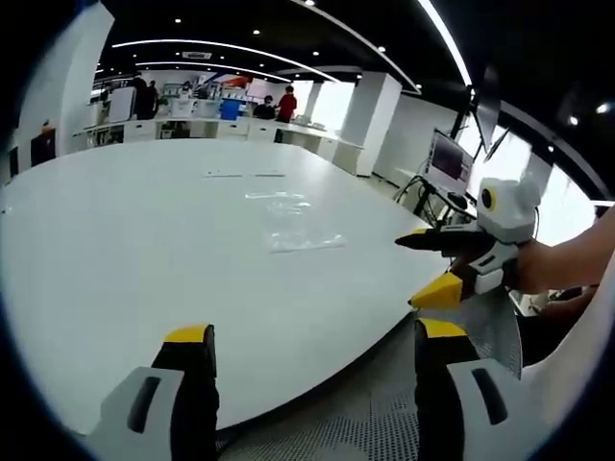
The distance between the camera and the surface at (339, 313) comes out to 27.1 centimeters.
Comparing the surface at (221, 83) and the surface at (184, 314), the more distant object is the surface at (221, 83).
The camera sees the surface at (256, 397) at a depth of 14.4 centimeters.
The z-distance from the camera to the surface at (199, 115) is 197.8 centimeters.
For the surface at (247, 160) versus the surface at (307, 79), closer to the camera is the surface at (247, 160).
